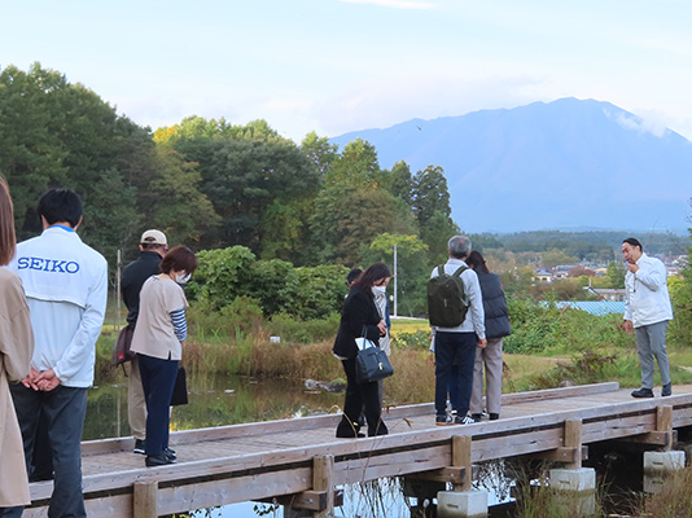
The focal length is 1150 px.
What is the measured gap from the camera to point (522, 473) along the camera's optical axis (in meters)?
12.7

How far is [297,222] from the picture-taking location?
64.1m

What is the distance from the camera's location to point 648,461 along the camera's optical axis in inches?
538

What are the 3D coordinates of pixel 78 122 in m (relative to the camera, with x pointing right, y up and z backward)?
(-12.84, 6.55, -55.61)

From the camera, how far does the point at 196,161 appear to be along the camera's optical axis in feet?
214

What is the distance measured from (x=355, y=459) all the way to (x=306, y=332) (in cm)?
1742

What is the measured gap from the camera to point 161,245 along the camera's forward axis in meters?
8.51

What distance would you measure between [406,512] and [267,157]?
53.0m

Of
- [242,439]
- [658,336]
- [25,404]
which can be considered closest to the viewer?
[25,404]

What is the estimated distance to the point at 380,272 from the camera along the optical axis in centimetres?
961

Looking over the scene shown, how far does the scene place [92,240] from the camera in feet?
177

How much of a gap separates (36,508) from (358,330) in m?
3.19

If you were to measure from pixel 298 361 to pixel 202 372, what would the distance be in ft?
7.66

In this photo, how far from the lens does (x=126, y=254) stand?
5647 centimetres

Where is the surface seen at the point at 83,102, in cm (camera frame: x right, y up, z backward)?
(-1289, 766, -5699)

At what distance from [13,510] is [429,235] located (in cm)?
6773

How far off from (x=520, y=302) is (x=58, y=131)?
118 ft

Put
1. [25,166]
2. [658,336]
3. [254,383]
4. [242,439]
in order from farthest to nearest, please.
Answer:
1. [25,166]
2. [254,383]
3. [658,336]
4. [242,439]

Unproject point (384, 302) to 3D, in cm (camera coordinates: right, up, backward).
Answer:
(36, -41, -1076)

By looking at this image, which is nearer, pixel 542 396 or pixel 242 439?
pixel 242 439

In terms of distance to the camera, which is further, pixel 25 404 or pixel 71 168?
pixel 71 168

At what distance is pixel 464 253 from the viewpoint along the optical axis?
420 inches

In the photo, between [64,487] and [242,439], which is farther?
[242,439]
